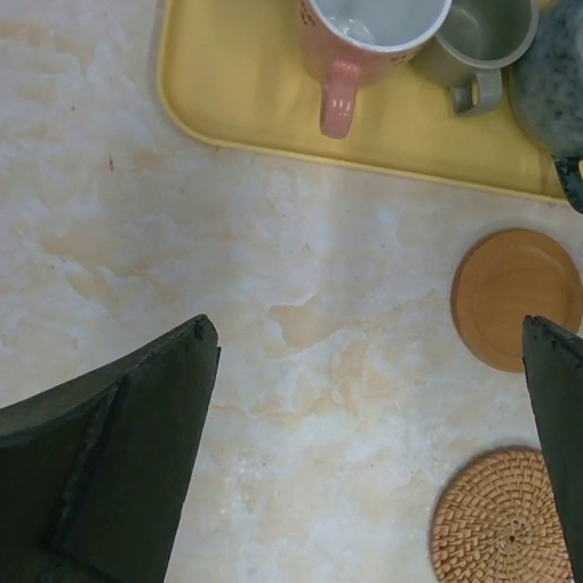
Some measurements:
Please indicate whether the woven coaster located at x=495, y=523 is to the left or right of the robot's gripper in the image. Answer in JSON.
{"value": "right"}
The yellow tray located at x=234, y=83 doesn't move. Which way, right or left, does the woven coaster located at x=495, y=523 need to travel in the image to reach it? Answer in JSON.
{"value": "left"}
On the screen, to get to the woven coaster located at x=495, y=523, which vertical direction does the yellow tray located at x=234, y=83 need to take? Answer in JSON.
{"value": "down"}
